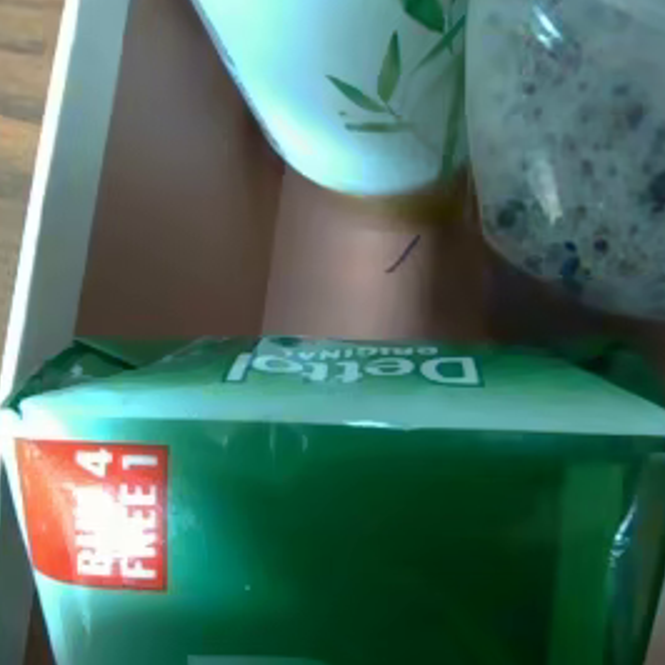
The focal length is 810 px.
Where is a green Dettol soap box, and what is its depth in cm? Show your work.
Pixel: (353, 528)
Opposite edges: (41, 596), (661, 596)
Span in pixels = 661 − 41 = 620 px
True span ≈ 4.9 cm
Distance from the camera = focal length × true span / span in pixels = 810 × 4.9 / 620 = 6.4 cm
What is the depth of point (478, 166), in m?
0.085
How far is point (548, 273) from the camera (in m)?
0.085
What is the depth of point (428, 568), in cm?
6.1
